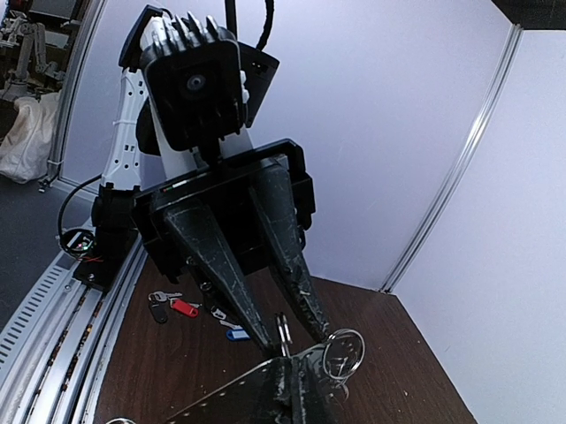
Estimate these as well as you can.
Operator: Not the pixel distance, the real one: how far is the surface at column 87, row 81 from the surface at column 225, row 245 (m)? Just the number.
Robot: 0.666
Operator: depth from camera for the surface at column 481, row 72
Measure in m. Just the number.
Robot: 0.668
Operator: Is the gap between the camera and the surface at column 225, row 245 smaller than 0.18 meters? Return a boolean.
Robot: True
